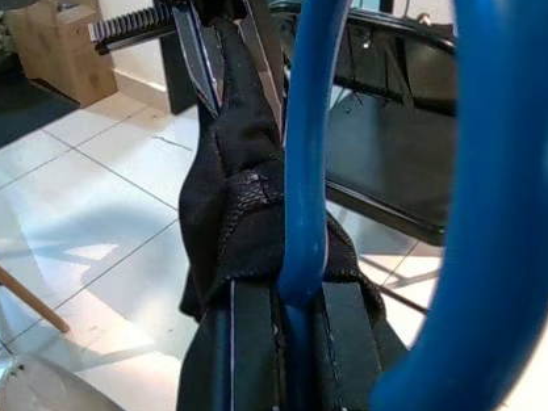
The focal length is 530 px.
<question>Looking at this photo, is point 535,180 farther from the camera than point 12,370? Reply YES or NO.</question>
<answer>NO</answer>
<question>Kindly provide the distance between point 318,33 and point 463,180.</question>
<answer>about 2.8 centimeters</answer>
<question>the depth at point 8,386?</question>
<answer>about 37.2 centimeters</answer>
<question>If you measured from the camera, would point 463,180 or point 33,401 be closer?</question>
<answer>point 463,180</answer>
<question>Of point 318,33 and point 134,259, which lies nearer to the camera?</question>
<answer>point 318,33</answer>
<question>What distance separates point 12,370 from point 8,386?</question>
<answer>about 1.3 centimeters</answer>
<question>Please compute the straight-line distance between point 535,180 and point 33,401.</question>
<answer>about 40.0 centimeters</answer>
